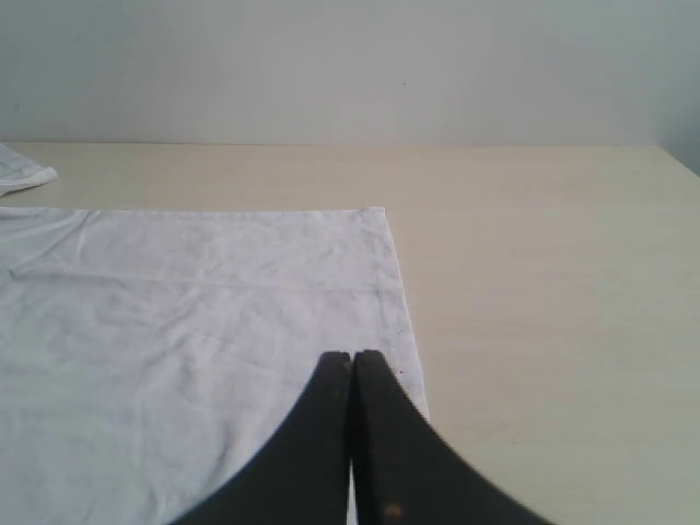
How much further from the lens than pixel x=499, y=479 is pixel x=186, y=351? Answer in a sentence. Answer: Depth difference is 2.9 inches.
Estimate the distance between the camera and pixel x=655, y=32. Tell me briefly. Answer: Depth: 23.5 inches.
Calculate the distance from pixel x=307, y=323 to pixel x=509, y=59. Answer in a sentence. Answer: I'd say 15.8 inches.
Along the viewing direction, how far away is pixel x=307, y=323? Answer in a sentence. Answer: I'd say 15.8 inches.
Is pixel x=509, y=59 or is pixel x=374, y=338 the farther one from the camera? Answer in a sentence. Answer: I think pixel x=509, y=59.
What is the true 3D distance from pixel x=441, y=306 to pixel x=499, y=479? Answer in a sentence. Answer: The distance is about 5.7 inches.
i need the depth for pixel x=441, y=306
Answer in a sentence. Answer: It's roughly 16.6 inches from the lens.
Distance of pixel x=374, y=338 relative to pixel x=186, y=351? Tell me briefly. Answer: Estimated: 5.2 inches.
